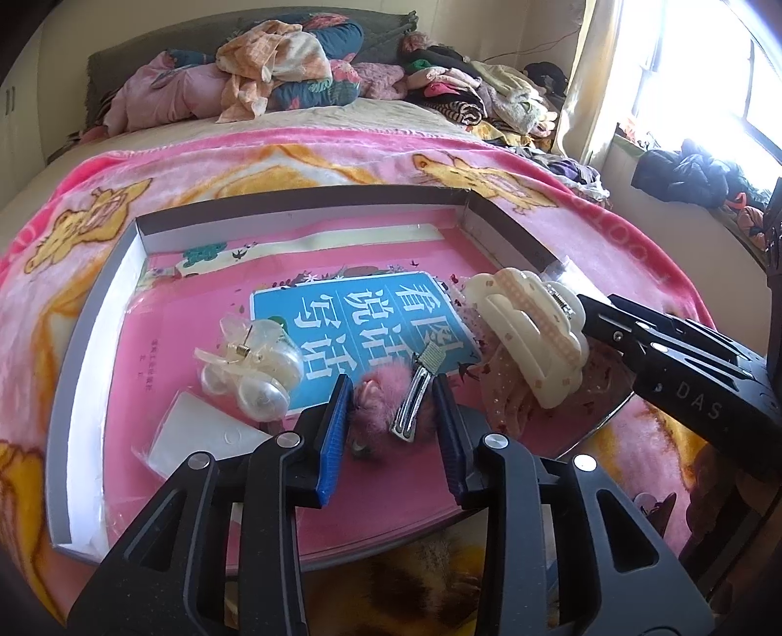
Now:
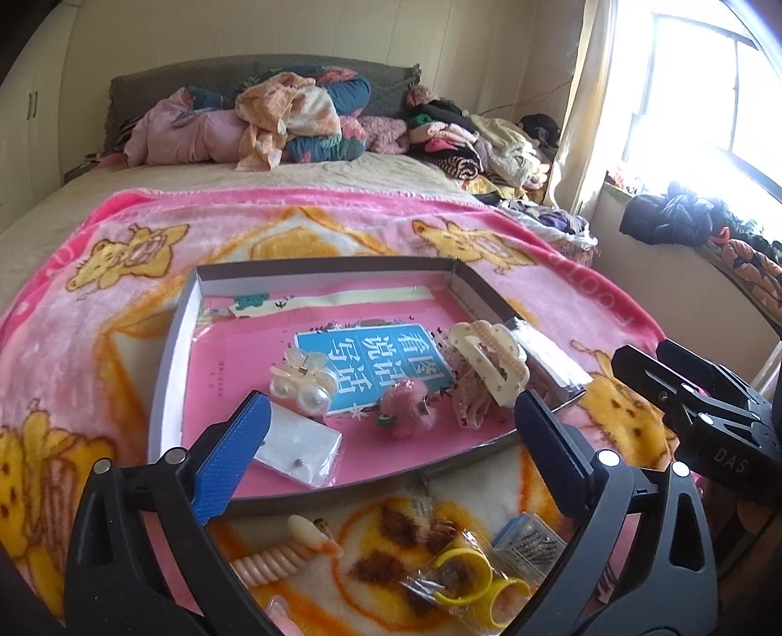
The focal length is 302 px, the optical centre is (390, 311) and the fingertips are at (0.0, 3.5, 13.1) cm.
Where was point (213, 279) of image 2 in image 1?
[159, 231]
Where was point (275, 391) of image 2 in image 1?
[208, 384]
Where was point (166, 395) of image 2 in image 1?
[75, 396]
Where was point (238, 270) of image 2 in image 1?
[189, 215]
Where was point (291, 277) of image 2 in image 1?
[254, 218]
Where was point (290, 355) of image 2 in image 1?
[229, 328]
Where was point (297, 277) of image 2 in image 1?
[263, 217]
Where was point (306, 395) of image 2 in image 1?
[248, 390]
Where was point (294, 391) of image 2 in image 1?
[232, 384]
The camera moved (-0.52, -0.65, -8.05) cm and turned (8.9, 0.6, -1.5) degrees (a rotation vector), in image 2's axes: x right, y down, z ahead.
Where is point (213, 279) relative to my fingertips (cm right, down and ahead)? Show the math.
Same point in image 1: (159, 231)
Lens distortion: too large to triangulate
Depth by eye ~ 26.4 cm
Right of the camera ~ -17.7 cm
Down from the camera ~ -3.2 cm
Offset = (right, down, depth) - fingertips = (-17.7, -3.2, 26.4) - (0.0, 3.5, 13.1) = (-17.7, -6.7, 13.3) cm
Between the fingers? no
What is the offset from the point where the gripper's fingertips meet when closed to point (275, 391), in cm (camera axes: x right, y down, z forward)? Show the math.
Same point in image 1: (208, 384)
Lens distortion: too large to triangulate
Depth by eye ~ 18.3 cm
Right of the camera ~ -7.5 cm
Down from the camera ~ 5.2 cm
Offset = (right, down, depth) - fingertips = (-7.5, 5.2, 18.3) - (0.0, 3.5, 13.1) = (-7.5, 1.7, 5.2) cm
Between the fingers? no
